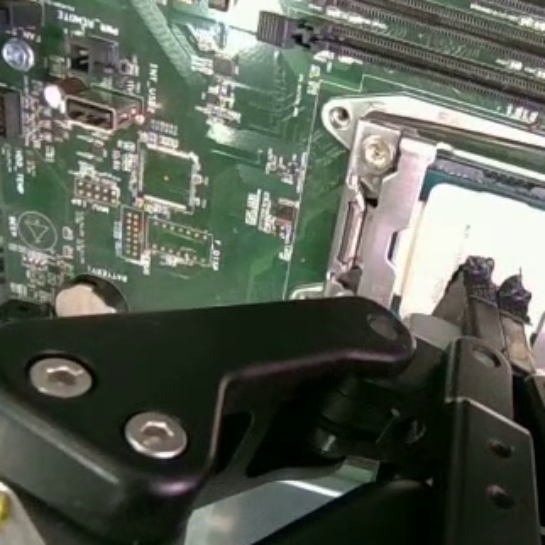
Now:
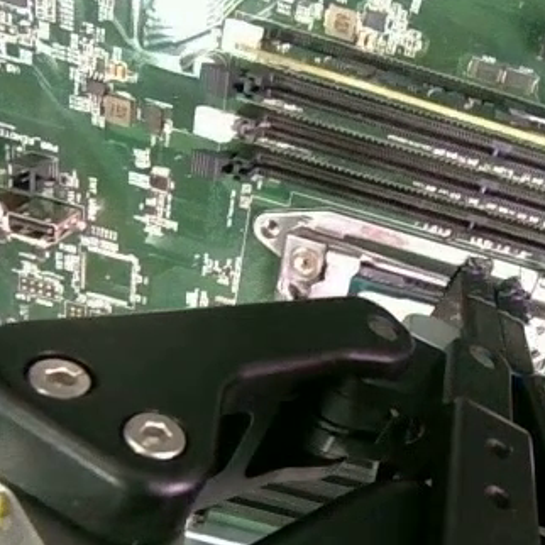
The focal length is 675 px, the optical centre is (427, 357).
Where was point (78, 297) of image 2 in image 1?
[135, 200]
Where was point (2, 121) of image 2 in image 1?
[61, 1]
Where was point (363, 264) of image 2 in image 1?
[439, 154]
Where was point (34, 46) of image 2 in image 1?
out of view
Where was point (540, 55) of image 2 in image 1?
out of view
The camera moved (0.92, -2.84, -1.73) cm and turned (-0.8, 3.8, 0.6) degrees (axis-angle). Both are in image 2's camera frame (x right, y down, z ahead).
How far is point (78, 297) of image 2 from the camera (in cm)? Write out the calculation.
Match in image 1: (135, 200)
Lens distortion: small
Corrected for the turn = (135, 200) rotated by (0.8, -3.8, -0.6) degrees = (77, 188)
Disparity in y = 188 − 297 = -109 px
Pixels from centre = 188 − 357 = -169 px
Depth = (focal length × move down − pixels from centre × move ahead) / disparity = (675 × (-2.84) − (-169) × (-1.73)) / (-109) = (-1917 − 292.37) / (-109) = -2209.37 / (-109) = 20.3 cm
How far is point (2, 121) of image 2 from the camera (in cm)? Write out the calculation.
Match in image 1: (61, 1)
Lens distortion: too large to triangulate
Depth ≈ 18.0 cm
